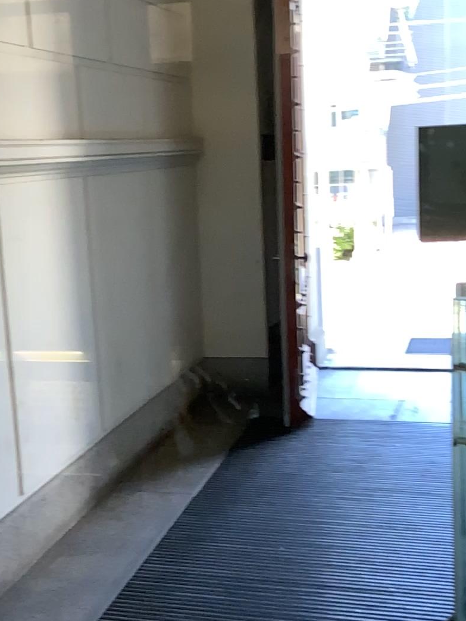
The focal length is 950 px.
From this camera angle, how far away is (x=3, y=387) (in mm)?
3982

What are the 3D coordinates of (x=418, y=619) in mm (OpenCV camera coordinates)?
(690, 1146, 3549)

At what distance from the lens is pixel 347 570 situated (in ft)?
13.1

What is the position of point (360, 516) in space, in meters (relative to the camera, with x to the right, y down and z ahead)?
(0.61, 0.98, 4.54)

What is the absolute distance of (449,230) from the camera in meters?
3.33

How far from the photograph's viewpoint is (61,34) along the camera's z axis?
439 centimetres

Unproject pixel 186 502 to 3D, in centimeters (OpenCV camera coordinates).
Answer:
(-23, 97, 479)

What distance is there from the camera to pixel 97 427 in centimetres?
484

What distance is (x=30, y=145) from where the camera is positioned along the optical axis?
4.18m

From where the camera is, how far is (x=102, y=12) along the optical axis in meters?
4.80

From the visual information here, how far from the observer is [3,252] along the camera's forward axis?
3.94 metres

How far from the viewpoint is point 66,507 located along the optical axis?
4.47 m
